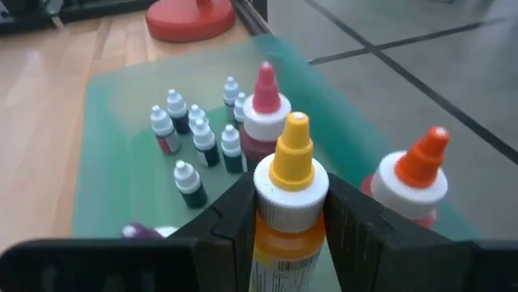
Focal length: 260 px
The cap at (x=418, y=165) — depth? A rough figure will do.
Answer: 0.10 meters
Please, the length of the cap at (x=418, y=165)? A rough figure will do.
Answer: 0.02 meters
Would a 0.031 meters slot accommodate the cap at (x=418, y=165) widthwise? Yes or no?
Answer: yes
how far away is the cap at (x=418, y=165) from the bottle at (x=407, y=185)
A rough figure will do.
Answer: 0.01 meters
